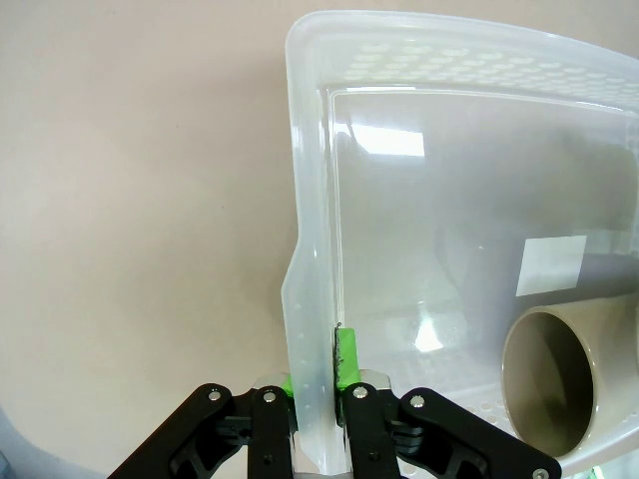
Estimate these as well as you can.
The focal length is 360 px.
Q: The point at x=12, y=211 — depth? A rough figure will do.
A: The point at x=12, y=211 sits about 213 millimeters away.
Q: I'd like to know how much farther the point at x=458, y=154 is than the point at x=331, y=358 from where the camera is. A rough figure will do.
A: About 57 millimeters further away.
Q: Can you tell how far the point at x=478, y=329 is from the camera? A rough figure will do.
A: It's about 216 millimeters away.
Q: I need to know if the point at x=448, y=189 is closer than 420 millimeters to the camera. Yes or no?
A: Yes
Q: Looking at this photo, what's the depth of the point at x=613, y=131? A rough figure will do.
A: 166 millimeters, roughly.
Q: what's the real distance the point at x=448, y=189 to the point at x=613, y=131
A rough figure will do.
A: Close to 125 millimeters.
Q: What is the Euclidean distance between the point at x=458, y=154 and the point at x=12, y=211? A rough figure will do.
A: Estimated: 321 millimeters.
